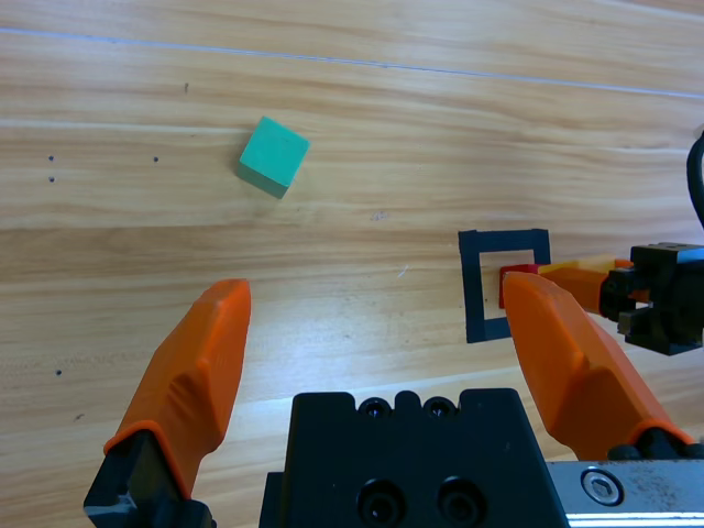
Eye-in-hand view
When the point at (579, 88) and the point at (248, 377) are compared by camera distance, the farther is the point at (579, 88).
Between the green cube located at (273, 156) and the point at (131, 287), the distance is 0.142 metres.
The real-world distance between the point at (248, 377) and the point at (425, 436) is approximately 0.286 metres.
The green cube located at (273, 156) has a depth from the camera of 0.314 metres.
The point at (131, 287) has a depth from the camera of 0.317 metres.
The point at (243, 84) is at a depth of 0.352 metres.
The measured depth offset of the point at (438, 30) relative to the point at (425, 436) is 0.337 metres.
